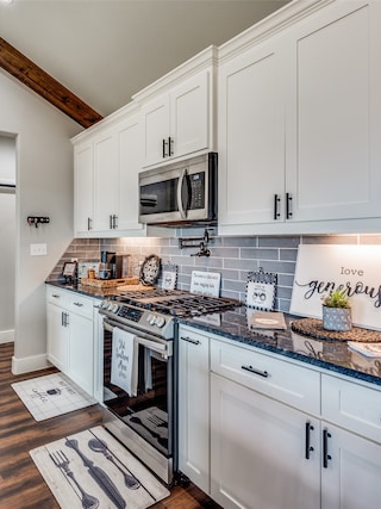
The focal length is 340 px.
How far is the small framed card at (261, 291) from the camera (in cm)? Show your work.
Edges: (260, 268), (260, 310)
Real size ≈ 26.6 cm
Size in pixels = 310 − 268 = 42 px
Depth = focal length × real size / size in pixels = 340 × 26.6 / 42 = 215.3 cm
